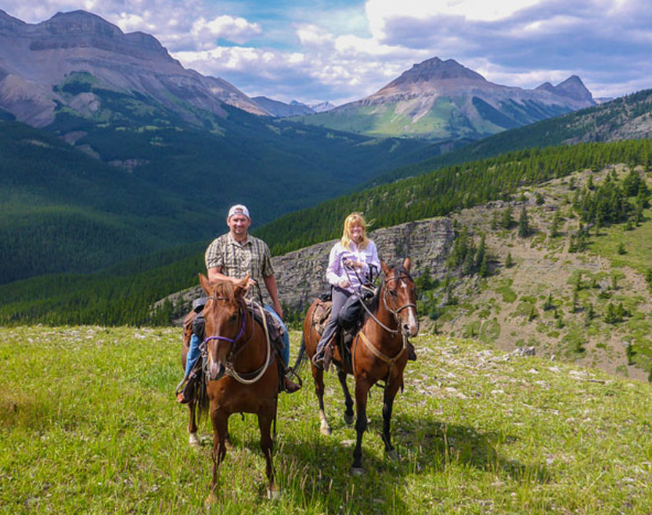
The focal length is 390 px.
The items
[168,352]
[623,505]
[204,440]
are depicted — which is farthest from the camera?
[168,352]

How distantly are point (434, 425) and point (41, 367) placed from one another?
12170 mm

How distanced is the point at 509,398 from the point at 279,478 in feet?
29.5

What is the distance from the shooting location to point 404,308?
7.87 m

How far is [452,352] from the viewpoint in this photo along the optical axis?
18725mm

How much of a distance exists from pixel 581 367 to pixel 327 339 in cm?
1429

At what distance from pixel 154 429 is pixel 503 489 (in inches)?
310

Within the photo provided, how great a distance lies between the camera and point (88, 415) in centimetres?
933

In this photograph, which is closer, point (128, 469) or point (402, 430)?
point (128, 469)

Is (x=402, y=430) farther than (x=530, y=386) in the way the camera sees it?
No

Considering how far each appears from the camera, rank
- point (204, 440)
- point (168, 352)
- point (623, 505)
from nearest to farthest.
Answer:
1. point (623, 505)
2. point (204, 440)
3. point (168, 352)

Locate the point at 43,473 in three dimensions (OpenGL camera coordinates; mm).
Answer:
(-5125, -3948, -7142)

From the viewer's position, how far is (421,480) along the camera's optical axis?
806 centimetres

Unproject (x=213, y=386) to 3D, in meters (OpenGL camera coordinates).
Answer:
(-2.03, -2.34, -7.03)

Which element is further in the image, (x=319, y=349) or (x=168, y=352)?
(x=168, y=352)

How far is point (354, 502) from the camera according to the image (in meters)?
7.32

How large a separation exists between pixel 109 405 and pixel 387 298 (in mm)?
7536

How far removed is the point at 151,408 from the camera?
10238 mm

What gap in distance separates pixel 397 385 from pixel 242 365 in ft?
13.5

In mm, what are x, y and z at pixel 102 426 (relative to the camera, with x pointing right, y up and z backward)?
(-5135, -3897, -9002)

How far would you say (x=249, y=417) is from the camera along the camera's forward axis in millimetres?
10437

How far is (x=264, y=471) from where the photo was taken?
8127 millimetres

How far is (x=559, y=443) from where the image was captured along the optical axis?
967 centimetres
